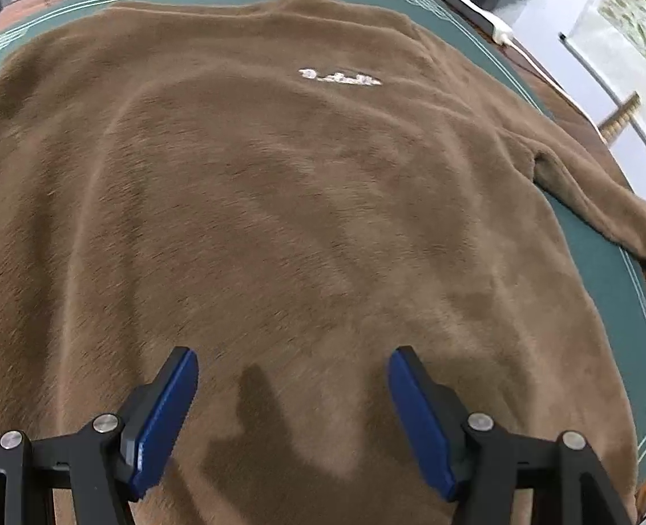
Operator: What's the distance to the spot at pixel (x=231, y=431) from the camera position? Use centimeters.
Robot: Its depth is about 14 centimeters.
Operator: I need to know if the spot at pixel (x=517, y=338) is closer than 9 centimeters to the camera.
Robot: Nope
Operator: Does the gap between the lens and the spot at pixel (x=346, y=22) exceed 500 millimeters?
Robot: Nope
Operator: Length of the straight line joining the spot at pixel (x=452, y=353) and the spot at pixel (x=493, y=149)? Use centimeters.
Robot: Around 18 centimeters, point to point.
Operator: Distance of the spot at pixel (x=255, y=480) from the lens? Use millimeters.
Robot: It's 134 millimeters away.
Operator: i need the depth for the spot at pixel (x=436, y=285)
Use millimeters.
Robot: 196 millimeters from the camera.
